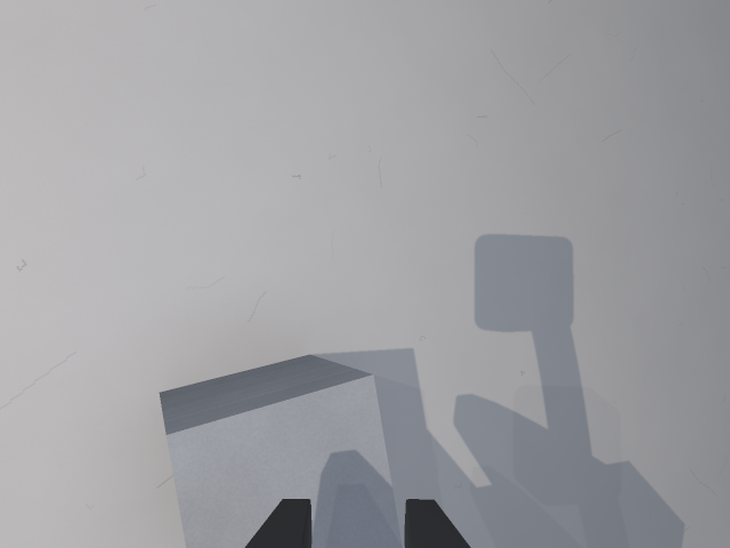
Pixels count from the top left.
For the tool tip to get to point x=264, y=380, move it 3.3 centimetres left, 0.0 centimetres up and 5.6 centimetres forward.
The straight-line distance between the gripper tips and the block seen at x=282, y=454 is 3.1 centimetres.
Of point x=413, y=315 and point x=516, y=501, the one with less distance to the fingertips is point x=413, y=315.
